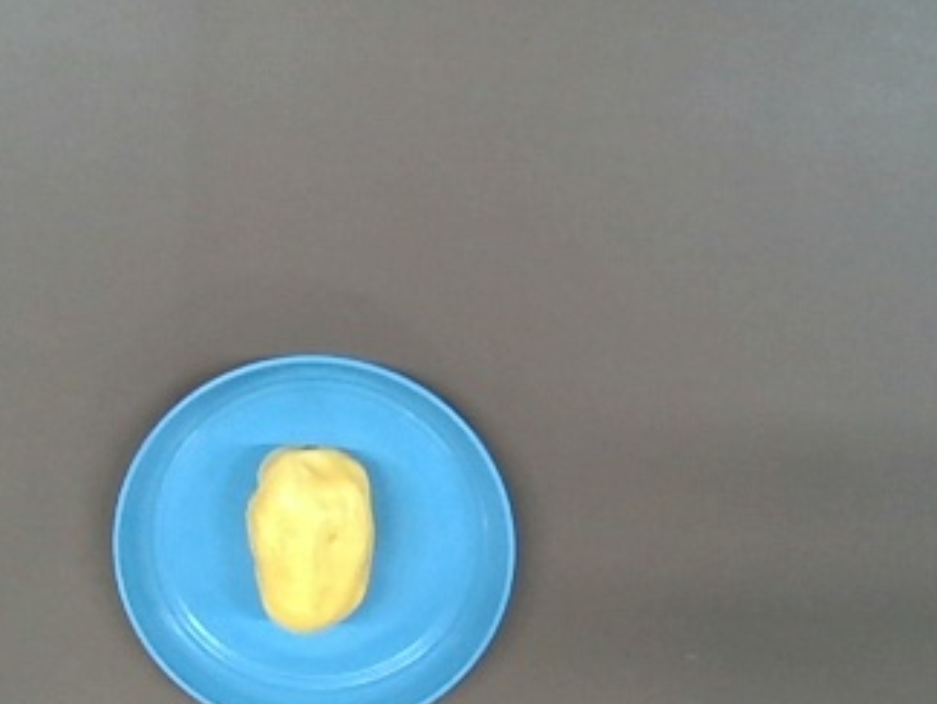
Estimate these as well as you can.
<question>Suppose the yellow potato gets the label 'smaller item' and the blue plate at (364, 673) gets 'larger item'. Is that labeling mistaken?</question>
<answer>no</answer>
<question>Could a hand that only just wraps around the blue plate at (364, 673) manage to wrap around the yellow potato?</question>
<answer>yes</answer>
